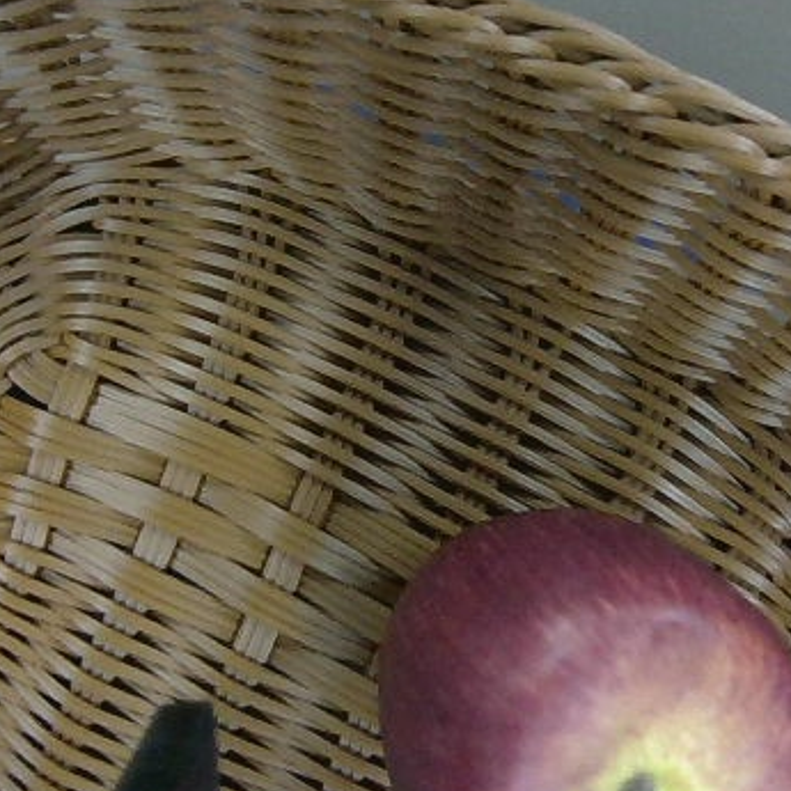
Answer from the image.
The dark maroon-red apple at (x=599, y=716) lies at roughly 181 millimetres from the camera.
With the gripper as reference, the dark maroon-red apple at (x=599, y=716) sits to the right.
